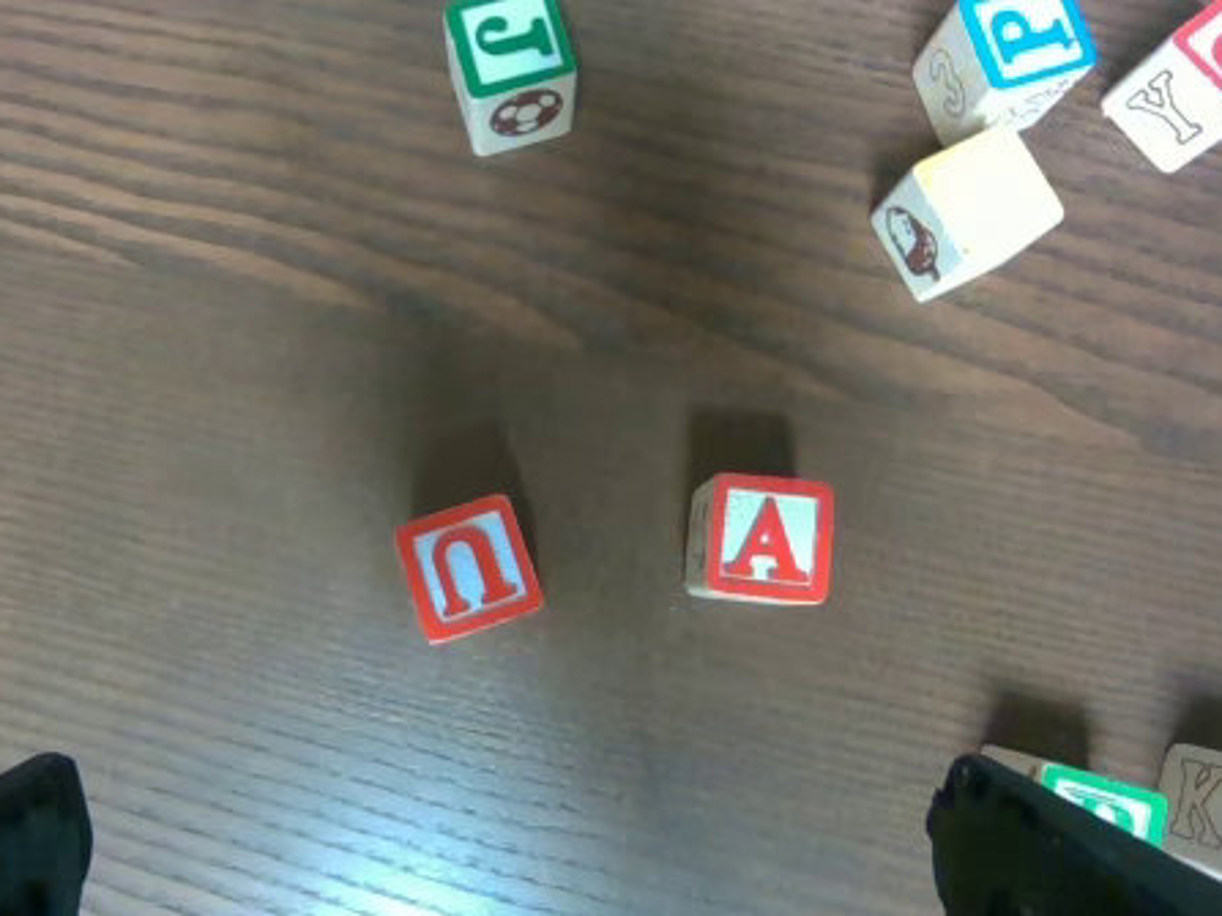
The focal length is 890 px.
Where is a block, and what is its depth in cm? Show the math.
Location: (509, 53)
Opposite edges: (456, 81), (573, 58)
Apparent span = sqrt((573 - 456)**2 + (81 - 58)**2) = 119 px
Physical span ~ 3.2 cm
Depth = focal length * physical span / apparent span = 890 * 3.2 / 119 = 23.9 cm
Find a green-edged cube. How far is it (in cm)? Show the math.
Location: (1124, 797)
Opposite edges: (1041, 772), (1166, 822)
Apparent span = sqrt((1166 - 1041)**2 + (822 - 772)**2) = 135 px
Physical span ~ 3.0 cm
Depth = focal length * physical span / apparent span = 890 * 3.0 / 135 = 19.8 cm
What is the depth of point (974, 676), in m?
0.242
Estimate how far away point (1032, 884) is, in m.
0.075
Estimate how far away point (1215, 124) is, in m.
0.239
